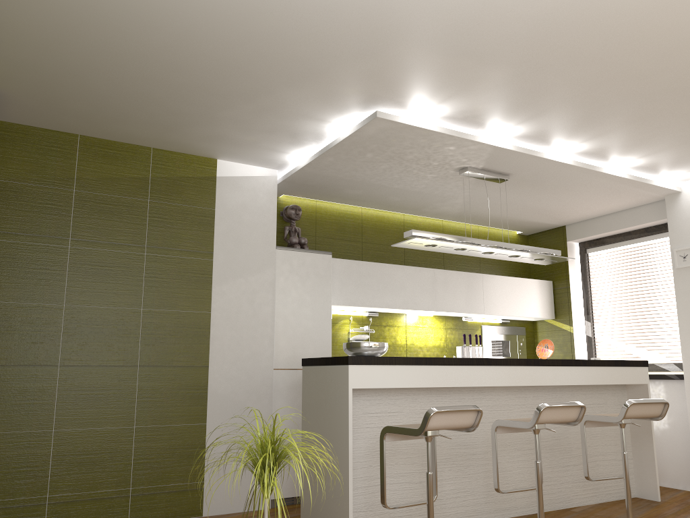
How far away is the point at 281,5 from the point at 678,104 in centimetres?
271

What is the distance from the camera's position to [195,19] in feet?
9.73

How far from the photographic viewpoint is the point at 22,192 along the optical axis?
13.6 feet

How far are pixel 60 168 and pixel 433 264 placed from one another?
12.3 ft

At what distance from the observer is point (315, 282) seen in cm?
516

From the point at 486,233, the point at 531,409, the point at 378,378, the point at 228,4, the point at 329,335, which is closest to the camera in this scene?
the point at 228,4

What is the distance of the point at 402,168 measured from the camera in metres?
4.88

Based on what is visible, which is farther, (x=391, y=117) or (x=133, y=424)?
(x=133, y=424)

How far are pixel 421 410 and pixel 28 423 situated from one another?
8.57 feet

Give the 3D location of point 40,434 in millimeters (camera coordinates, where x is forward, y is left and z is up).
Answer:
(3951, 2012, -1156)

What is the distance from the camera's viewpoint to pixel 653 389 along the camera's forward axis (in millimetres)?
5675

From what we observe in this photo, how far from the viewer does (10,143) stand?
4.15 m

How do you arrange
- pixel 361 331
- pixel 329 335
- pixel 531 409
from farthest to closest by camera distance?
1. pixel 361 331
2. pixel 329 335
3. pixel 531 409

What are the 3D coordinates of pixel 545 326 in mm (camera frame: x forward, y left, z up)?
(6879, -2308, -780)

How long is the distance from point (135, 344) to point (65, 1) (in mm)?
2391

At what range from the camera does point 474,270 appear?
22.0ft

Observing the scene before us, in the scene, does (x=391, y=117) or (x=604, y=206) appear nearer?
(x=391, y=117)

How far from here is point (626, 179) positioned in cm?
514

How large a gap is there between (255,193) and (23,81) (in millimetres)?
1916

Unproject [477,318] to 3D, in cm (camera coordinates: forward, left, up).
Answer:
(658, -146, -66)

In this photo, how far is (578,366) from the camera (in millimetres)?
4661

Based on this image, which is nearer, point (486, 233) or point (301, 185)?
point (301, 185)

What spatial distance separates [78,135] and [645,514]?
5.04m
